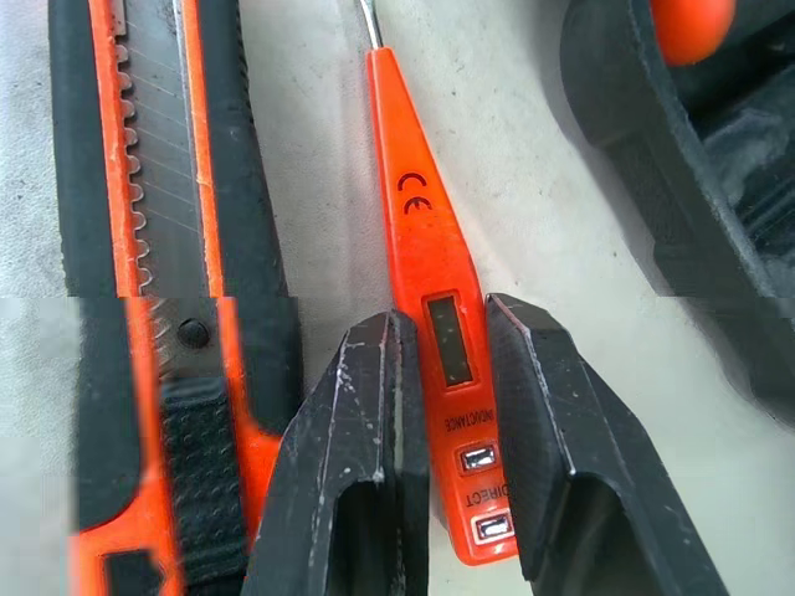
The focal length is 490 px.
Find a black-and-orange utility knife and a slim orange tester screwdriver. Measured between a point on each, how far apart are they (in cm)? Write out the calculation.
Black-and-orange utility knife: pixel (189, 391), depth: about 7.5 cm
Slim orange tester screwdriver: pixel (431, 270), depth: about 9.7 cm
Offset in the image plane: about 4.4 cm
Depth offset = 9.7 - 7.5 = 2.2 cm
Distance = sqrt(offset in the image plane^2 + depth offset^2) = sqrt(4.4^2 + 2.2^2) = 4.9 cm
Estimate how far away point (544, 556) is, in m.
0.066
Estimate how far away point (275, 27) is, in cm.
10.3
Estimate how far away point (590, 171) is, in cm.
11.7
